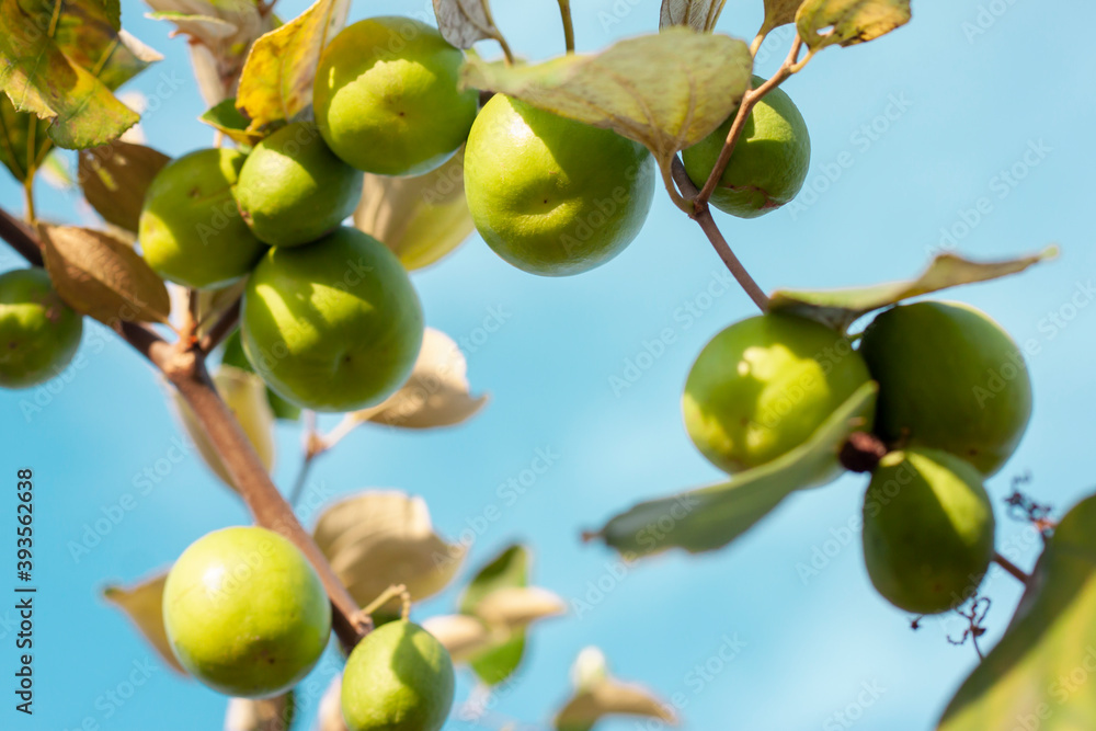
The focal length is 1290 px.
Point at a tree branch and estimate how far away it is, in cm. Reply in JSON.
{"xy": [719, 239], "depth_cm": 17.5}
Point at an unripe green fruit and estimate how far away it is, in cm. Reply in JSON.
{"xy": [555, 189], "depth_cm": 19.8}
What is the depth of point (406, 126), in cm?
22.5
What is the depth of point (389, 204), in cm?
29.1
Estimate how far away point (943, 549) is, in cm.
15.9
